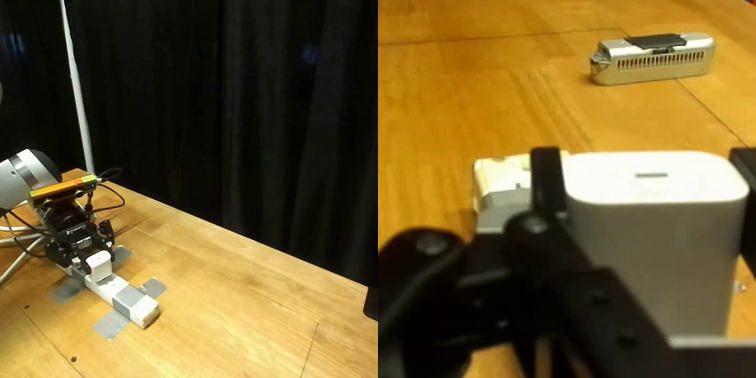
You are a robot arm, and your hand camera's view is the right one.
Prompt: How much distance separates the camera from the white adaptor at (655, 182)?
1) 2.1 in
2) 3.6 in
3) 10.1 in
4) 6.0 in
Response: 4

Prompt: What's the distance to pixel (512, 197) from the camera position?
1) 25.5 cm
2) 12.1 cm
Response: 1

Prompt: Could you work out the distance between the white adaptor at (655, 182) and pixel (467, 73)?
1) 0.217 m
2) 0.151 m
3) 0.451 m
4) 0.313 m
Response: 4

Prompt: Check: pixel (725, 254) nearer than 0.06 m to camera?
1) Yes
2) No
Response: 2

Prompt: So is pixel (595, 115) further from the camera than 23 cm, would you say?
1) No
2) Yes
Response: 2

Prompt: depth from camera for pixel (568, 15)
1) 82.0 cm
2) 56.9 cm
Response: 2

